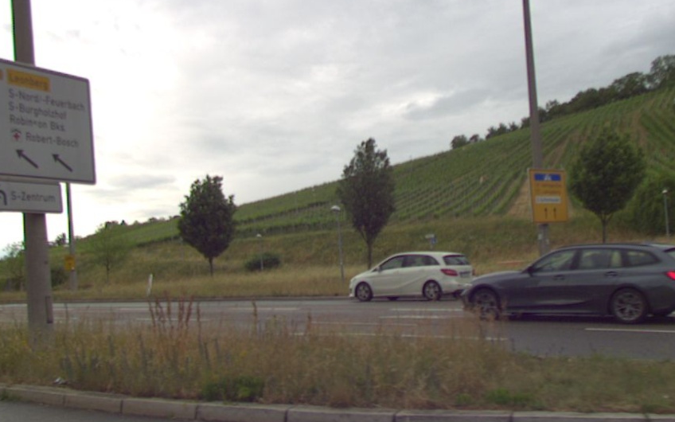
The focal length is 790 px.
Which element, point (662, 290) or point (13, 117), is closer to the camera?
point (13, 117)

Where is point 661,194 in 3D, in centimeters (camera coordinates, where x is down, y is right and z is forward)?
(-109, 2300, 5751)

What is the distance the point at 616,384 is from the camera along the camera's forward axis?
299 inches

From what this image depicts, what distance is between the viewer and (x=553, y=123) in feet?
88.7

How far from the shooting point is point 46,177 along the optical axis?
12.6m

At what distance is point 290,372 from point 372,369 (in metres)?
0.85

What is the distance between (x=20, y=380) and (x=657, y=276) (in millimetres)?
10375

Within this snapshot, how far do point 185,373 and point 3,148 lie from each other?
16.9 feet

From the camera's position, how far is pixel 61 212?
42.0 ft

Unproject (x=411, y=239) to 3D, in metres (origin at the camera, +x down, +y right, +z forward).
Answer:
(2.43, 6.40, 69.64)

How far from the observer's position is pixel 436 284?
79.5ft

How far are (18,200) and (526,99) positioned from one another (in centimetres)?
1921

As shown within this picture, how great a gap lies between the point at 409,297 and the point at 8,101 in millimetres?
15329

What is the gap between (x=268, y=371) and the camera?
8315 millimetres

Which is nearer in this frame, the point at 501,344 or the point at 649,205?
the point at 501,344

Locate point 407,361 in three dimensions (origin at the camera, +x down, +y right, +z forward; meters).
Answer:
(1.51, 0.72, 8.15)

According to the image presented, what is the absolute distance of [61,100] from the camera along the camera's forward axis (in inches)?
519

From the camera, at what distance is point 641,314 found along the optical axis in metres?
14.0

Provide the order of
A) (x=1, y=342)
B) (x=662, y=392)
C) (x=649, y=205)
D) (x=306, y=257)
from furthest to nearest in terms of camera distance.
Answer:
(x=306, y=257) → (x=649, y=205) → (x=1, y=342) → (x=662, y=392)

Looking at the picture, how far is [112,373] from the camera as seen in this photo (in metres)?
9.04

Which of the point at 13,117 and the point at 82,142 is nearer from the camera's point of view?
the point at 13,117

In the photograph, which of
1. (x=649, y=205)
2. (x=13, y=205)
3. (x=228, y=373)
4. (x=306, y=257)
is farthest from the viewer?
(x=306, y=257)

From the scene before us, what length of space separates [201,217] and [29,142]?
124 ft
